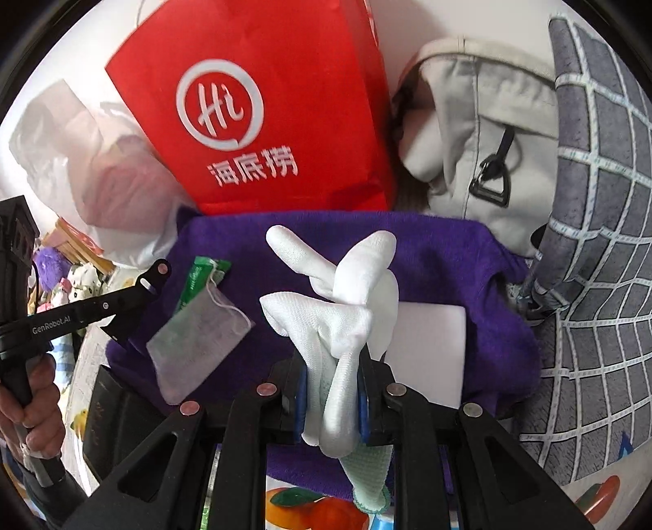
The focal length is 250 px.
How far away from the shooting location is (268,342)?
0.643 feet

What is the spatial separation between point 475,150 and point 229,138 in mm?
193

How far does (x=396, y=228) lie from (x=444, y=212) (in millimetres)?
47

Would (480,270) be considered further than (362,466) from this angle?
Yes

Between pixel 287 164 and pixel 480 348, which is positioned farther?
pixel 287 164

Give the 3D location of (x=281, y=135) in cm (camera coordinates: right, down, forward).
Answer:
(-3.7, -10.7, 16.5)

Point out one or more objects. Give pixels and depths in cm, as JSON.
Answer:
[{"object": "purple towel", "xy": [457, 261], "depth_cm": 16.6}, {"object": "white glove", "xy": [346, 310], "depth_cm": 10.8}, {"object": "white sponge", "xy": [428, 351], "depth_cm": 13.4}]

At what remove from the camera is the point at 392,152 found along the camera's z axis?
198mm

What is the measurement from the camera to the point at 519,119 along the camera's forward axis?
103mm

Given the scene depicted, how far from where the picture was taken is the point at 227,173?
209 millimetres

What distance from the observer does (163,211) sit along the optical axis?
0.26m

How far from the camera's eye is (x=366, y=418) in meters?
0.07

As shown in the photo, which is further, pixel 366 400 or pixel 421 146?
pixel 421 146

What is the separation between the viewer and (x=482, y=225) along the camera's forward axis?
16.9 centimetres

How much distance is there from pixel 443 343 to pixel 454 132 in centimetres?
14.8

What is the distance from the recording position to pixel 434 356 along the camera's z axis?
13.1 cm

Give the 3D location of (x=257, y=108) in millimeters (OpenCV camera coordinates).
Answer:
(-53, -122, 146)

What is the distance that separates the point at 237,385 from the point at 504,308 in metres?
0.20
